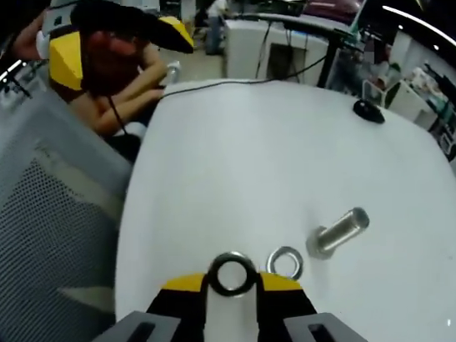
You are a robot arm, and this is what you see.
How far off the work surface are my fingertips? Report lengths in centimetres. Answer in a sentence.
The tool tip's height over the work surface is 1.9 cm.
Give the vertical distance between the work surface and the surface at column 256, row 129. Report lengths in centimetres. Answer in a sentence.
The surface at column 256, row 129 is 0.0 cm above the work surface.
